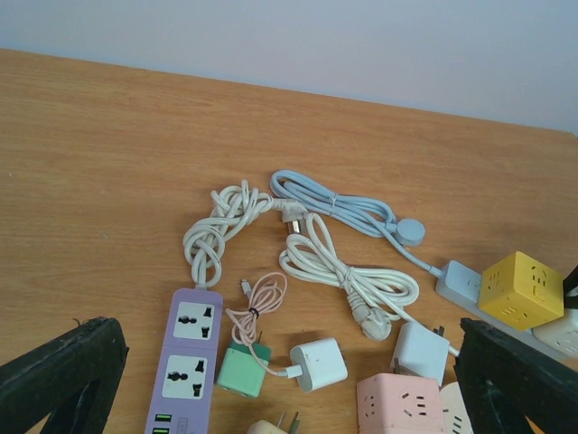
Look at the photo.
- If the image were spun a whole turn in its own plane, would the white square charger @ 317,364 lie to the left or right of the purple plastic power strip @ 186,356?
= right
- With x increasing toward the image's left edge, which of the purple plastic power strip @ 186,356 or the white square charger @ 317,364 has the larger x?
= the purple plastic power strip
